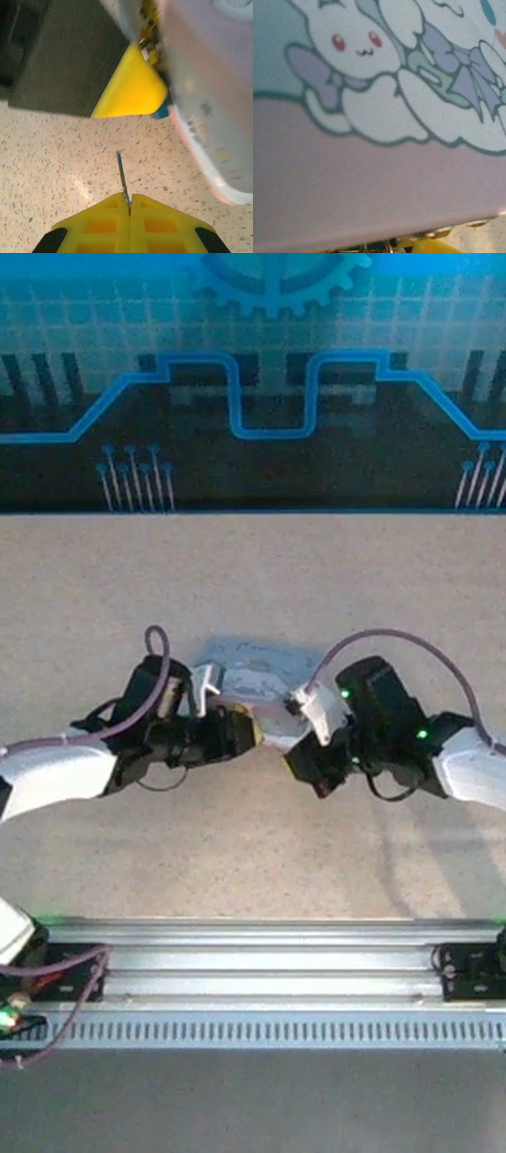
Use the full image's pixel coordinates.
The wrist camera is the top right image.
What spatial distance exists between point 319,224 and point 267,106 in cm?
1.5

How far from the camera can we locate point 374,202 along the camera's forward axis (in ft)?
0.119

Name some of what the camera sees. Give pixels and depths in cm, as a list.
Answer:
- lilac cartoon tin [349,152]: 3.6 cm

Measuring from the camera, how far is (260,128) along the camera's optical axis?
0.031m

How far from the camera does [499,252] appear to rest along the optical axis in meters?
0.316

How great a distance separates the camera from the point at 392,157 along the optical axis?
4.0 cm

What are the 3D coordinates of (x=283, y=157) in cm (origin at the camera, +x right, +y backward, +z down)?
(-1.1, -3.2, 0.4)

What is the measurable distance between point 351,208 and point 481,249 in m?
0.294

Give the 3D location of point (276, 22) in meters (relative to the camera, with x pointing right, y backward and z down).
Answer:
(-0.012, -0.035, -0.013)

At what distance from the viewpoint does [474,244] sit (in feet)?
0.905

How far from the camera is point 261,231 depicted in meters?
0.029

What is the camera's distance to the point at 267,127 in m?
0.032

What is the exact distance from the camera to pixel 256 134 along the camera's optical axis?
31mm
